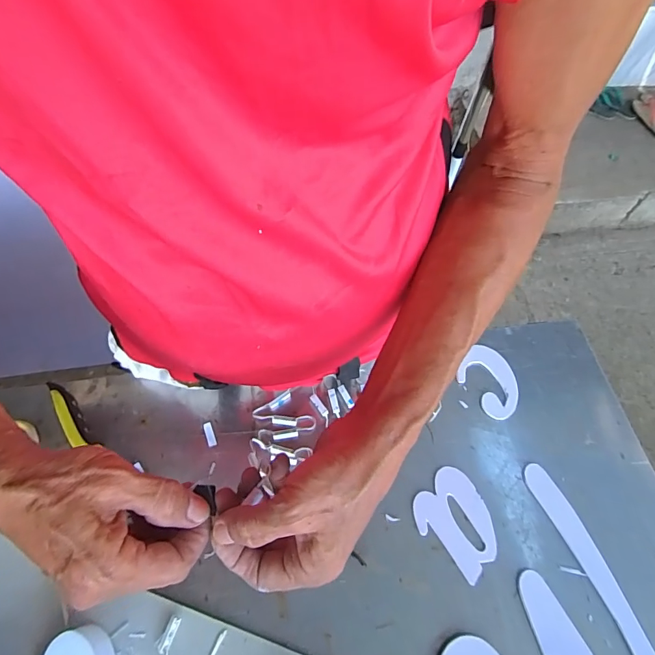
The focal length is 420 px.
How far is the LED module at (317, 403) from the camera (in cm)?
46.2
